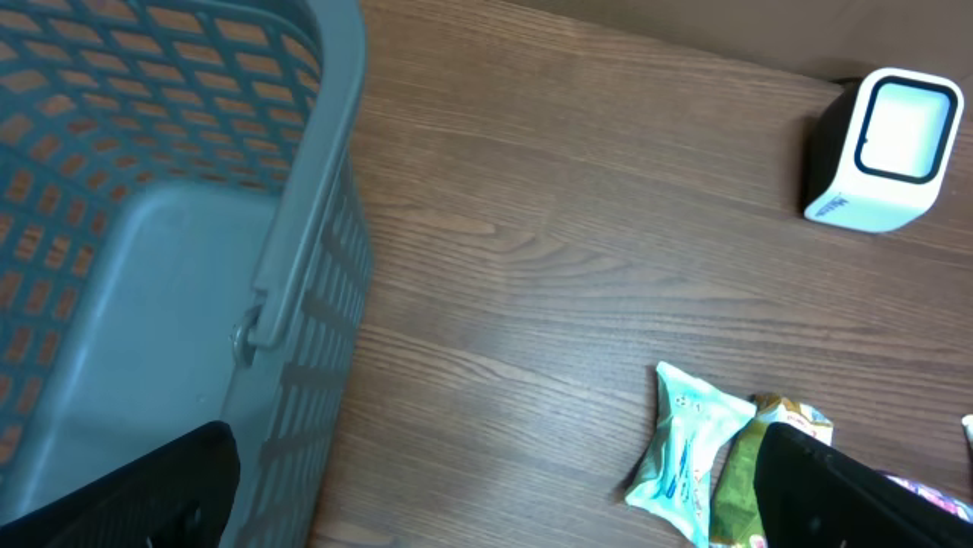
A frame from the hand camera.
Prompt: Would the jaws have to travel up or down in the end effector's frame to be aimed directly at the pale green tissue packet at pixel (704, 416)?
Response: Down

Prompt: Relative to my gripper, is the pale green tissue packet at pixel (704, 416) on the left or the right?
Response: Right

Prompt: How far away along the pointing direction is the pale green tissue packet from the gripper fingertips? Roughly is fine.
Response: 24 cm

